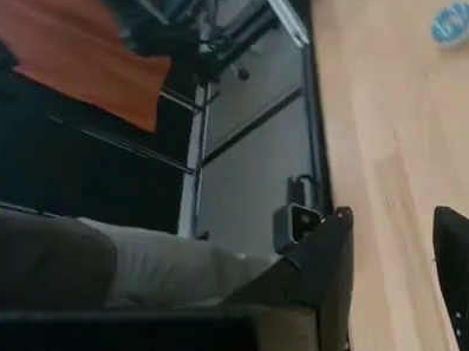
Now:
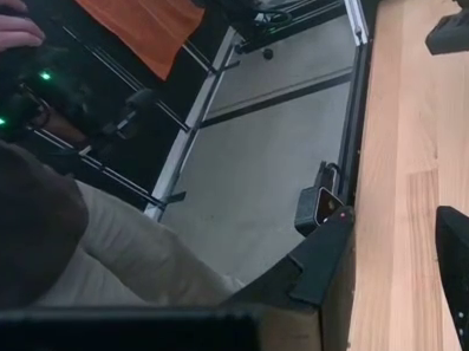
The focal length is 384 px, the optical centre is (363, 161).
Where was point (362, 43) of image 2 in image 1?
[304, 44]
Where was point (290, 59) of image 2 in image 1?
[266, 72]
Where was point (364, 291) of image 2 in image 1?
[360, 293]
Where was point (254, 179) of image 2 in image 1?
[266, 199]
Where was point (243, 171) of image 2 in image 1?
[254, 196]
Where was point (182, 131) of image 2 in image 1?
[187, 175]
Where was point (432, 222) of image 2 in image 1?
[411, 210]
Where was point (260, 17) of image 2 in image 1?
[204, 47]
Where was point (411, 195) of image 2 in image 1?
[382, 184]
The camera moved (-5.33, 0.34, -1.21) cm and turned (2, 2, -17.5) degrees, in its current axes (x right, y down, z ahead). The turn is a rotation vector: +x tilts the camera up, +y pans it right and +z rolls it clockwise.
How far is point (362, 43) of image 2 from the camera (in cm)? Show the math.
In image 1: (304, 44)
Lens distortion: small
Without the rotation = (304, 44) rotated by (-2, -2, 17.5) degrees = (327, 44)
Parallax in x = 327 - 362 = -35 px
Pixels from centre = 327 - 363 = -36 px
Depth = (focal length × move right - pixels from centre × move ahead) / parallax = (384 × (-5.33) - (-36) × (-1.21)) / (-35) = (-2046.72 - 43.56) / (-35) = -2090.28 / (-35) = 59.7 cm
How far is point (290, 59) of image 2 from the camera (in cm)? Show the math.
In image 1: (266, 72)
Lens distortion: small
Without the rotation = (266, 72) rotated by (-2, -2, 17.5) degrees = (282, 58)
Parallax in x = 282 - 290 = -8 px, too small to triangulate
Depth by eye ≈ 244.6 cm
